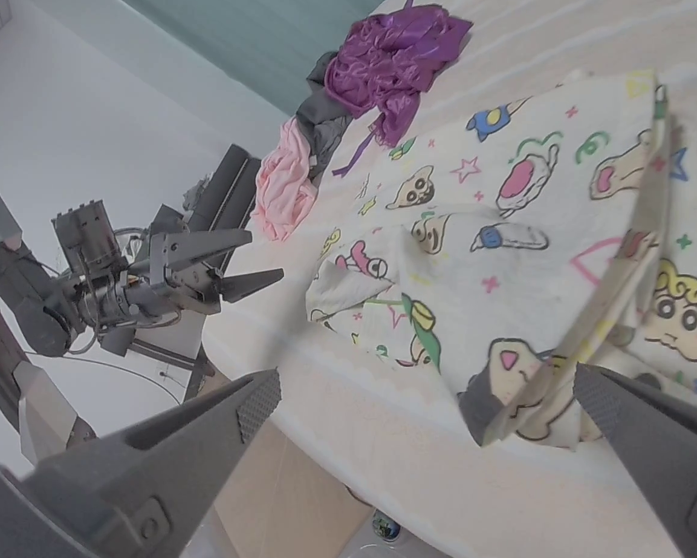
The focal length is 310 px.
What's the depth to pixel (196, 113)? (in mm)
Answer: 2026 mm
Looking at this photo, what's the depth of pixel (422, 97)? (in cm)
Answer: 36.9 cm
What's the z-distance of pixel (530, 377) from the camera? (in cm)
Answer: 9.5 cm
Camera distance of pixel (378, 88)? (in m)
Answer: 0.406 m
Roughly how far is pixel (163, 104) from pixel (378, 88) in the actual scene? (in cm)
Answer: 225.9 cm
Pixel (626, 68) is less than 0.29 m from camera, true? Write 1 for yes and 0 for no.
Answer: 1
